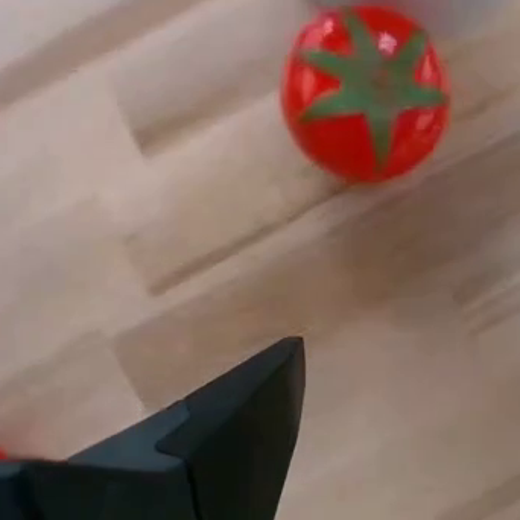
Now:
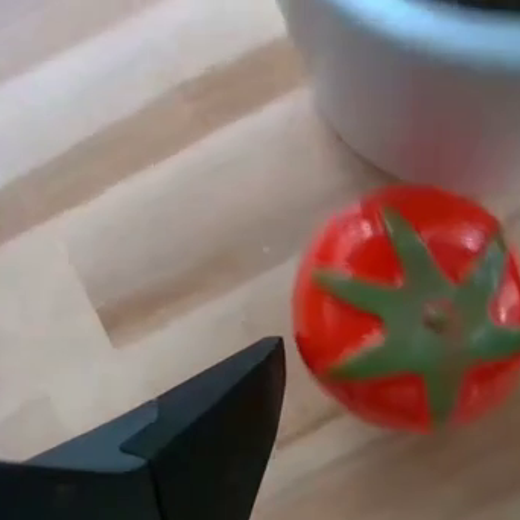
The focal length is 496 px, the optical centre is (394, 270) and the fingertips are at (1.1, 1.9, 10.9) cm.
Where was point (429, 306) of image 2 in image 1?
[373, 72]
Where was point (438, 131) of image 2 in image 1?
out of view
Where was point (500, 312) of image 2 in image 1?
[421, 77]
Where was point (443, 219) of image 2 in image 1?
[383, 19]
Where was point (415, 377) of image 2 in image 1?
[363, 118]
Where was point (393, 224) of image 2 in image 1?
[349, 21]
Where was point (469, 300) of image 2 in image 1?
[399, 69]
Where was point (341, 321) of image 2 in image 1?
[314, 83]
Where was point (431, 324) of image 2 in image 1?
[373, 83]
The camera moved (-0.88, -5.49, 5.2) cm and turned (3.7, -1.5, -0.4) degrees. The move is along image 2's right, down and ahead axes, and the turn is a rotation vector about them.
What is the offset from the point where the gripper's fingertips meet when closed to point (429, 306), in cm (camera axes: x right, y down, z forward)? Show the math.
In image 1: (373, 72)
Lens distortion: small
Without the rotation = (373, 72) rotated by (-3.7, 1.5, 0.4) degrees = (388, 108)
Shift in y = 108 - 306 = -198 px
Pixels from centre = 108 - 270 = -162 px
Depth = (focal length * move down - pixels from centre * move ahead) / shift = (496 * (-5.49) - (-162) * 5.2) / (-198) = (-2723.04 - (-842.4)) / (-198) = -1880.64 / (-198) = 9.5 cm
Right of the camera = (x - centre x) * depth / focal length = (429 - 394) * 9.5 / 496 = 0.7 cm
Down from the camera = (y - centre y) * depth / focal length = (306 - 270) * 9.5 / 496 = 0.7 cm
Offset = (right, down, depth) - fingertips = (0.7, 0.7, 9.5) - (1.1, 1.9, 10.9) = (-0.4, -1.2, -1.4) cm
Between the fingers? maybe
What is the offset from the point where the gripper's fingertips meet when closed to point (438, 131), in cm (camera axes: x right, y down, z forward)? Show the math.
In image 1: out of view, so can't triangulate
Estimated depth ≈ 9.6 cm
Right of the camera = (x - centre x) * depth / focal length = (438 - 394) * 9.6 / 496 = 0.9 cm
Down from the camera = (y - centre y) * depth / focal length = (131 - 270) * 9.6 / 496 = -2.7 cm
Offset = (right, down, depth) - fingertips = (0.9, -2.7, 9.6) - (1.1, 1.9, 10.9) = (-0.2, -4.6, -1.3) cm
Between the fingers? no
